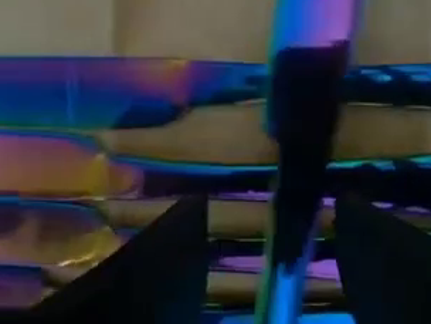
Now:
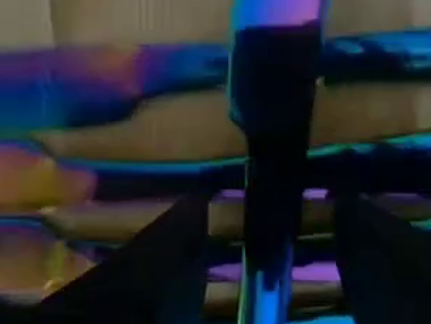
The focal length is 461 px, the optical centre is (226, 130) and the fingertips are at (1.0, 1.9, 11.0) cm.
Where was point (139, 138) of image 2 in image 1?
[183, 142]
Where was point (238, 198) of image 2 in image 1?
[266, 200]
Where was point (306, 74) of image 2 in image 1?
[334, 92]
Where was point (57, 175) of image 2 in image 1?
[106, 169]
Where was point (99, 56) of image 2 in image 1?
[150, 66]
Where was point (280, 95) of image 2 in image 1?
[309, 115]
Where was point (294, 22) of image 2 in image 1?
[326, 43]
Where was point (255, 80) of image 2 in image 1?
[288, 94]
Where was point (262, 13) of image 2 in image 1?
[299, 32]
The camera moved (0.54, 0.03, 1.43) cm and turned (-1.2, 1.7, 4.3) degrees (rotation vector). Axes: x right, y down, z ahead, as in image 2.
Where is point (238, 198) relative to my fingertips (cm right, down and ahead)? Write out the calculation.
Match in image 1: (266, 200)
Lens distortion: small
Without the rotation = (266, 200) rotated by (1.2, -1.7, -4.3) degrees = (257, 187)
Parallax in x = 257 - 238 = 19 px
Pixels from centre = 257 - 226 = 31 px
Depth = (focal length * move right - pixels from centre * move ahead) / parallax = (461 * 0.54 - 31 * 1.43) / 19 = (248.94 - 44.33) / 19 = 204.61 / 19 = 10.8 cm
Right of the camera = (x - centre x) * depth / focal length = (238 - 226) * 10.8 / 461 = 0.3 cm
Down from the camera = (y - centre y) * depth / focal length = (198 - 130) * 10.8 / 461 = 1.6 cm
From the fingertips = (right, down, depth) - fingertips = (0.3, 1.6, 10.8) - (1.0, 1.9, 11.0) = (-0.7, -0.3, -0.2) cm
If I closed now, would that point be between the fingertips? yes
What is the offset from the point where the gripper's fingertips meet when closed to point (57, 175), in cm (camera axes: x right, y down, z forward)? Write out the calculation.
Match in image 1: (106, 169)
Lens distortion: small
Without the rotation = (106, 169) rotated by (1.2, -1.7, -4.3) degrees = (94, 169)
Parallax in x = 94 - 57 = 37 px
Pixels from centre = 94 - 226 = -132 px
Depth = (focal length * move right - pixels from centre * move ahead) / parallax = (461 * 0.54 - (-132) * 1.43) / 37 = (248.94 - (-188.76)) / 37 = 437.7 / 37 = 11.8 cm
Right of the camera = (x - centre x) * depth / focal length = (57 - 226) * 11.8 / 461 = -4.3 cm
Down from the camera = (y - centre y) * depth / focal length = (175 - 130) * 11.8 / 461 = 1.2 cm
From the fingertips = (right, down, depth) - fingertips = (-4.3, 1.2, 11.8) - (1.0, 1.9, 11.0) = (-5.3, -0.7, 0.8) cm
If I closed now, would that point be between the fingertips? no
